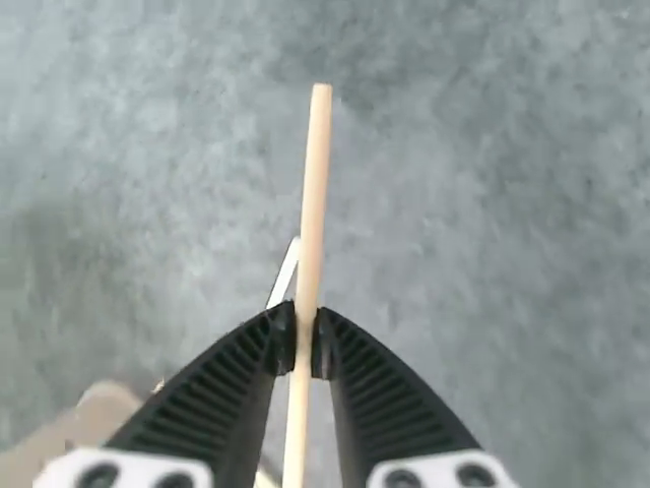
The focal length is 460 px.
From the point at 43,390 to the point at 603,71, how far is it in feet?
1.043

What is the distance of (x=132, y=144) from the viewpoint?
0.721 feet

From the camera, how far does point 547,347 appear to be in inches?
7.88

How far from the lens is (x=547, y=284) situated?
0.195 meters

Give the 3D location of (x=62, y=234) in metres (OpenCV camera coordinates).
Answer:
(-0.141, -0.005, 0.237)

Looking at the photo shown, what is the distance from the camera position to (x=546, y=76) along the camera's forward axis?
0.589 feet

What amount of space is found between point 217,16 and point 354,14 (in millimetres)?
60

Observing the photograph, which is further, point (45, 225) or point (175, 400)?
point (45, 225)

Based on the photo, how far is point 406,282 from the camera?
0.676 ft

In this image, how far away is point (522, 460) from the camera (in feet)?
0.702

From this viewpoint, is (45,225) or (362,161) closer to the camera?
(362,161)

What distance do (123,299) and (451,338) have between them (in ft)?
0.543

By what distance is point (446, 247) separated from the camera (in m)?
0.200

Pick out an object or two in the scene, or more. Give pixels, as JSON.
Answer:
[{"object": "chopstick", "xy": [315, 162]}]

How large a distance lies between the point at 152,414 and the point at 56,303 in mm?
198

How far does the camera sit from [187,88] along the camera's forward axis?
209 mm

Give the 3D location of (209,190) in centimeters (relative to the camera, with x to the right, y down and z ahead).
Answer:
(-5.9, -2.5, 21.6)

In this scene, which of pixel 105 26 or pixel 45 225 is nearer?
pixel 105 26
